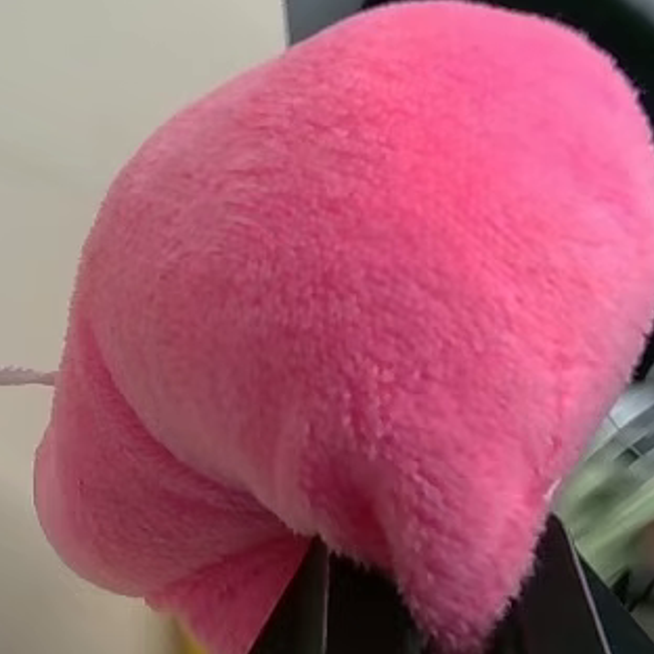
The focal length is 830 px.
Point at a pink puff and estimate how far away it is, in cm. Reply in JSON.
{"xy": [363, 300], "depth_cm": 6.4}
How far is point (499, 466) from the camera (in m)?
0.062
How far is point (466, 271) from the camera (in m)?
0.064
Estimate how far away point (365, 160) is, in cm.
6.8
